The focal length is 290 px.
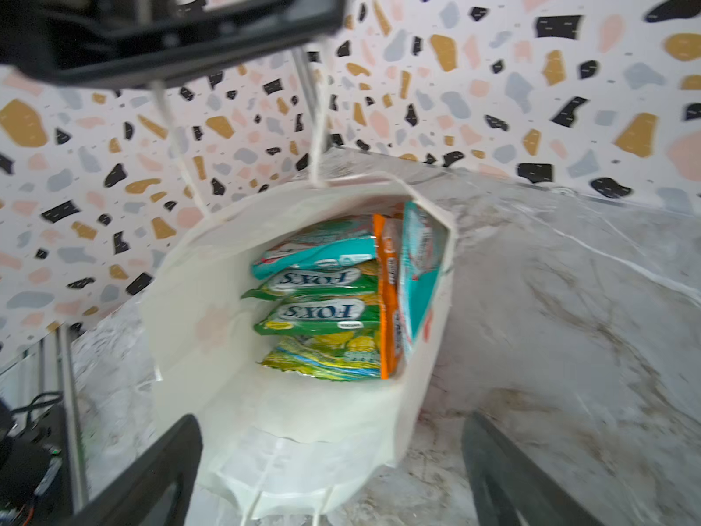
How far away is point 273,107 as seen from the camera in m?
0.718

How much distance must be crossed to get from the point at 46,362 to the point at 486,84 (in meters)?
0.880

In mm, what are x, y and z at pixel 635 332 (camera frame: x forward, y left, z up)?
(313, -285, -66)

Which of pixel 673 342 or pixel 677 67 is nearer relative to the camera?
pixel 673 342

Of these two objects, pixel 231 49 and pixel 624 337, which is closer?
pixel 231 49

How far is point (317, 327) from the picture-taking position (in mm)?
294

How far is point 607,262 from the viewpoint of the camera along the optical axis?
37.5 cm

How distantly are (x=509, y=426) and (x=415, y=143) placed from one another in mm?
533

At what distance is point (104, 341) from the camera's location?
0.496 metres

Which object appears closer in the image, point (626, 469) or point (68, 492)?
point (626, 469)

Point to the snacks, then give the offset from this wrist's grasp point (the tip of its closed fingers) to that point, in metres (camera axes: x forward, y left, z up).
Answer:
(327, 301), offset (0.196, 0.016, 0.014)

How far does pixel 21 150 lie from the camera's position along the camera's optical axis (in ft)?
1.472

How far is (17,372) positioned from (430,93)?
0.896m

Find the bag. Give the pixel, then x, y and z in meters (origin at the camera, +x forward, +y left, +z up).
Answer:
(304, 428), at (0.240, 0.038, -0.127)

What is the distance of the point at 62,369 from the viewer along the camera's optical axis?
471mm

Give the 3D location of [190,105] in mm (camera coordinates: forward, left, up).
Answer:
(596, 338, 310)

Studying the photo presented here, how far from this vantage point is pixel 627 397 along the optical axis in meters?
0.278

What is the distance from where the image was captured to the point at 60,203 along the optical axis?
0.503m

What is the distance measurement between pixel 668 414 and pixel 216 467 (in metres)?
0.369
